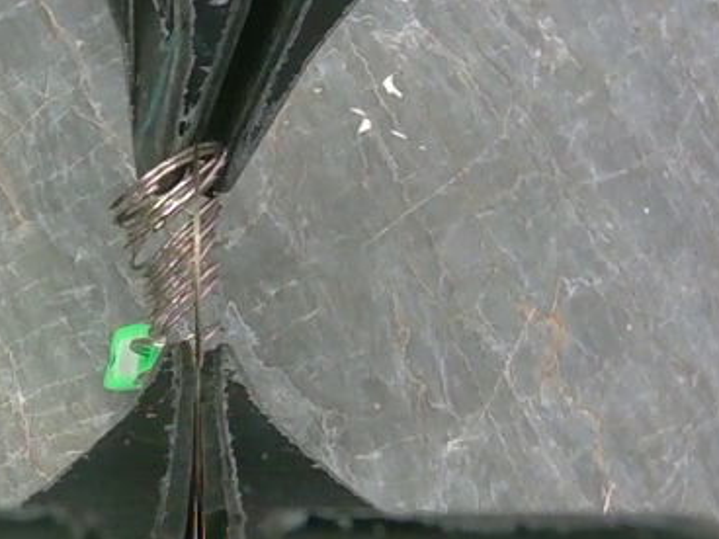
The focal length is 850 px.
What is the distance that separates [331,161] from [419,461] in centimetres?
13.2

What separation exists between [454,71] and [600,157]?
9.2 centimetres

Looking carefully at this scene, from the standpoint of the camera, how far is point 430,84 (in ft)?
1.316

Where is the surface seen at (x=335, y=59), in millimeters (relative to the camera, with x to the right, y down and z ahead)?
(-12, -93, 376)

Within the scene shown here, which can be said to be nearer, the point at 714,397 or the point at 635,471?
the point at 635,471

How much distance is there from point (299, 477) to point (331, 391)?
0.261m

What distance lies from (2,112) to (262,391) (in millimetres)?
146

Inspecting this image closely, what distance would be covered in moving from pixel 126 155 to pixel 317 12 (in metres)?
0.199

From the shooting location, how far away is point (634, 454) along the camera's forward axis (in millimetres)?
424

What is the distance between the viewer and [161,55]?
0.449 feet

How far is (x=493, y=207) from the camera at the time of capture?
0.407 metres

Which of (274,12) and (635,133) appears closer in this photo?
(274,12)

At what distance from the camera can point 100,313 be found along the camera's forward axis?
0.303 m

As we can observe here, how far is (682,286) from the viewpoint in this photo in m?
0.461

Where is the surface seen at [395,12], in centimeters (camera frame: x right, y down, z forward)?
(1.5, -11.9, 39.8)

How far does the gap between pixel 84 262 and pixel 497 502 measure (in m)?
0.205

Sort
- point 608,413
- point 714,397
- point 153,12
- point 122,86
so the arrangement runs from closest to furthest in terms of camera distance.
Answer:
point 153,12, point 122,86, point 608,413, point 714,397

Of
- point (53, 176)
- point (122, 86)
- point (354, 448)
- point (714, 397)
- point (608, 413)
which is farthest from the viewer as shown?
point (714, 397)

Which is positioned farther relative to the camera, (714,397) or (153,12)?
(714,397)

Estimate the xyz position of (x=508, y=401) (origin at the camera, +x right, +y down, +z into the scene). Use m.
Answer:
(0.064, 0.058, 0.392)

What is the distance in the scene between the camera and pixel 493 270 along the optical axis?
1.315 feet

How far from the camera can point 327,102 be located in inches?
14.58

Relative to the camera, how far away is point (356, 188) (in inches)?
14.59
